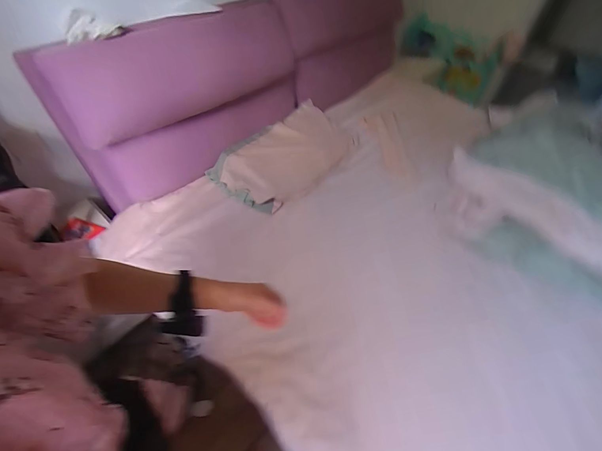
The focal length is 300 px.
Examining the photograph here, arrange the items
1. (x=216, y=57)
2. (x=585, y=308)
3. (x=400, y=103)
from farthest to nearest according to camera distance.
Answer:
(x=400, y=103) > (x=216, y=57) > (x=585, y=308)

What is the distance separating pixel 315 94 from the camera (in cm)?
173.0

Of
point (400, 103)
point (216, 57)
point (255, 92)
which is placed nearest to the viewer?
point (216, 57)

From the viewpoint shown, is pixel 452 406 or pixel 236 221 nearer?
pixel 452 406

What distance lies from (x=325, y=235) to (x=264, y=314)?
56.5 cm

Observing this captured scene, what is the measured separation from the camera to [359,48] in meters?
1.484

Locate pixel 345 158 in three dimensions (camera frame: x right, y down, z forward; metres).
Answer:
(0.198, -0.297, 1.319)

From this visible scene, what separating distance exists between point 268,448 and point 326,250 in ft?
2.460

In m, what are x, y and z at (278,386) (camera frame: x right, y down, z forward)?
(-0.056, 0.402, 0.748)

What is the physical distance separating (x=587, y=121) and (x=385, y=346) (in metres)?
1.266

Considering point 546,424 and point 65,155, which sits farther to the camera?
point 65,155

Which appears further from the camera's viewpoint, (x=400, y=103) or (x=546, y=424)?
(x=400, y=103)

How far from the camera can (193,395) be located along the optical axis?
115.8 centimetres

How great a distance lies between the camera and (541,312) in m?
0.945

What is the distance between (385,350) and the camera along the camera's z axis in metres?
0.758

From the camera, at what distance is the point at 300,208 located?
1123mm

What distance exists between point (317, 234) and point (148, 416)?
0.706m

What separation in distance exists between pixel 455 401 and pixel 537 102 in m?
1.401

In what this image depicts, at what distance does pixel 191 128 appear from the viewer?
41.42 inches

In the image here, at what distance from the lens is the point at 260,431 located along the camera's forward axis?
1.111 meters

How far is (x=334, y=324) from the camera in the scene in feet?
2.629

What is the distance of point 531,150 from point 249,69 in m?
1.030

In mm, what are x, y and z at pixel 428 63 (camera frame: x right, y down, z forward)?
(716, -911, 1680)
